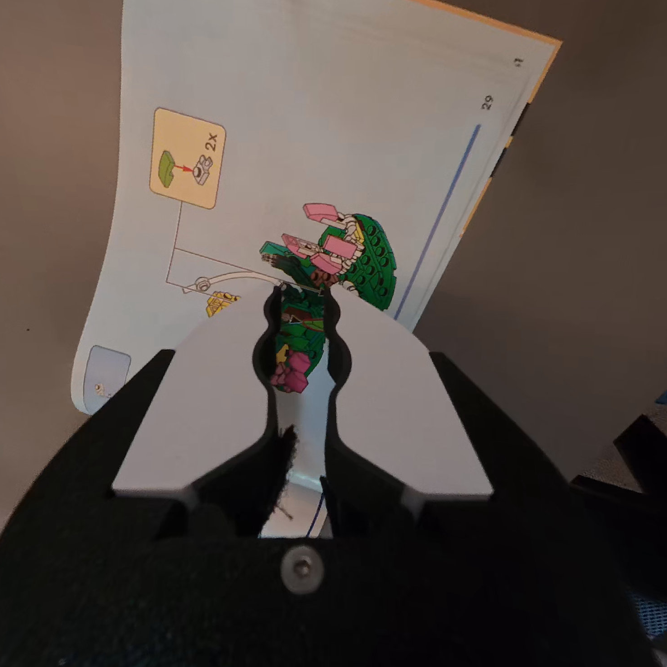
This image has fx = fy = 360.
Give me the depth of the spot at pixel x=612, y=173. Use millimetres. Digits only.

121

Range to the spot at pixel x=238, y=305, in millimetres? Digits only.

111

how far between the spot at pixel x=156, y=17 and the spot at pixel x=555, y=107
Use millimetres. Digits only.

129

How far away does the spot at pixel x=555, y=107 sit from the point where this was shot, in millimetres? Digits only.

114

